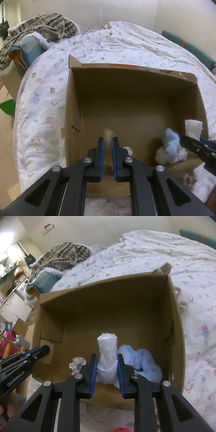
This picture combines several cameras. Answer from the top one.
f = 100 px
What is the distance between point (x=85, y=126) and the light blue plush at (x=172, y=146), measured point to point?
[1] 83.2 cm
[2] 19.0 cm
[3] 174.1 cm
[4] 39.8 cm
[2] 19.0 cm
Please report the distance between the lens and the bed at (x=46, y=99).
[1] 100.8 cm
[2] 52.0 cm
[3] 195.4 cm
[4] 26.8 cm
[4] 26.8 cm
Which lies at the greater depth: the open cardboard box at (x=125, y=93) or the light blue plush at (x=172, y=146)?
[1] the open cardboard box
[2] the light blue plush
[1] the open cardboard box
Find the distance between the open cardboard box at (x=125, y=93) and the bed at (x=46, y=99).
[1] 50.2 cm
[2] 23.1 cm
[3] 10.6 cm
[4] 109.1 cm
[2] 23.1 cm
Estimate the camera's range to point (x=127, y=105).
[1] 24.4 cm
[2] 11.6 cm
[1] 24.4 cm
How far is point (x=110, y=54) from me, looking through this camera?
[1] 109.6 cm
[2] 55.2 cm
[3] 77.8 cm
[2] 55.2 cm
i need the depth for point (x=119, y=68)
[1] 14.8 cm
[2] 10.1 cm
[1] 14.8 cm
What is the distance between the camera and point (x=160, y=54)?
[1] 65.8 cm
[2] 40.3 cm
[1] 65.8 cm
